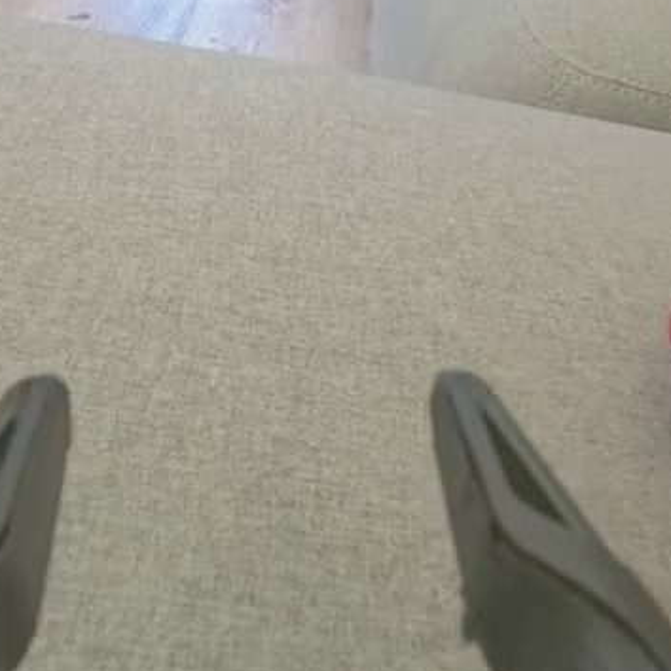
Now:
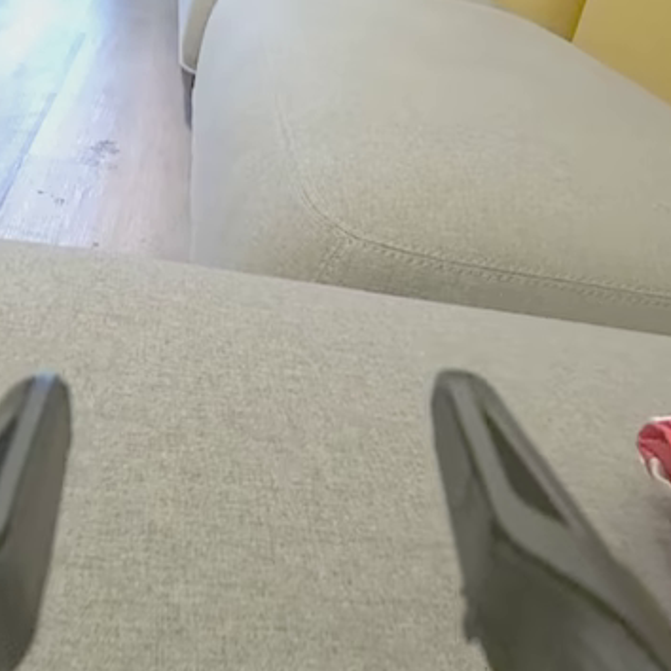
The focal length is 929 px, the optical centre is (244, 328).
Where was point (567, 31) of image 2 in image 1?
out of view
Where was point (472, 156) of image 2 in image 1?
out of view
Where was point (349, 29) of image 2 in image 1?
out of view
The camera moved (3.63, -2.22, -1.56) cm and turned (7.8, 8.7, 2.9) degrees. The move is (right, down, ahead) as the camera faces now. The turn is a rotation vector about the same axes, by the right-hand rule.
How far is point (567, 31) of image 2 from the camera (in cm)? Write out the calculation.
Match in image 1: out of view, so can't triangulate
Depth ≈ 164.6 cm
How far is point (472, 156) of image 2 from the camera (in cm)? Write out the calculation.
Match in image 1: out of view, so can't triangulate
Depth ≈ 68.5 cm
